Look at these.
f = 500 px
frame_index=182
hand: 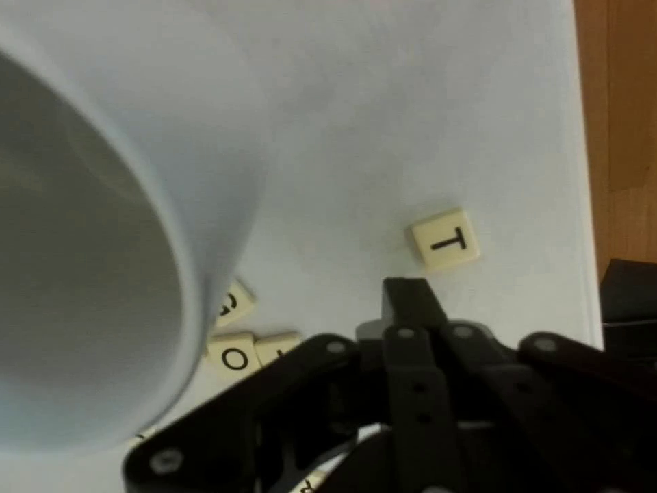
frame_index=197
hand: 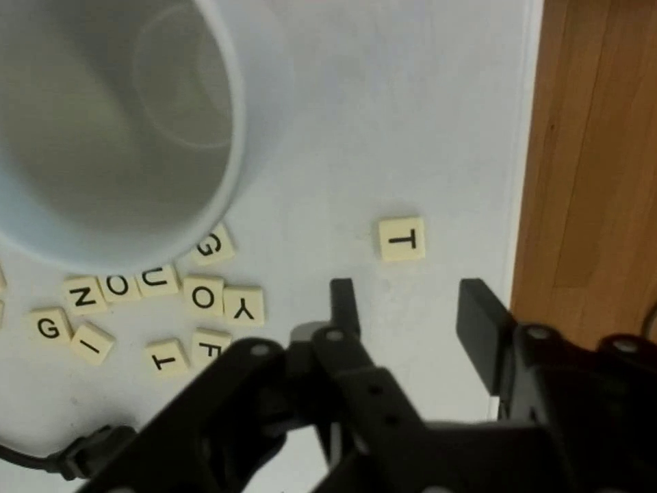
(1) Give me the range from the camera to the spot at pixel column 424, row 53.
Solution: 189 mm.
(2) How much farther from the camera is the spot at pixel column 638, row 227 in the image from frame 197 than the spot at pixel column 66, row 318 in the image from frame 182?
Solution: 707 mm.
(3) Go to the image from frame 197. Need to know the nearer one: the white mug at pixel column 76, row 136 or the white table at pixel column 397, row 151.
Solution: The white mug.
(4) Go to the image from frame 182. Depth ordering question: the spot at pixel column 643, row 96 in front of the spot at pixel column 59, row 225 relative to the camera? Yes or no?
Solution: No.
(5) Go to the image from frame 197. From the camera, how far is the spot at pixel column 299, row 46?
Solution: 193 mm.
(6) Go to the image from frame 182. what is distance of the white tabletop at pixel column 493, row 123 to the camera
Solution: 155 mm.
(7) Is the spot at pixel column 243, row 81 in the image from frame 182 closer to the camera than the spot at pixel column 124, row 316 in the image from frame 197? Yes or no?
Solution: Yes.
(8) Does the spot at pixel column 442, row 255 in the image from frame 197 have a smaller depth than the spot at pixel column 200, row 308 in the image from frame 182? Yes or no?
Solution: No.
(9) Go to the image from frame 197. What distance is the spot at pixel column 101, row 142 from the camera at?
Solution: 176 mm.
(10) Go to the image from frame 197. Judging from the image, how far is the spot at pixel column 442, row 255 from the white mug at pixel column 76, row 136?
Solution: 149 mm.
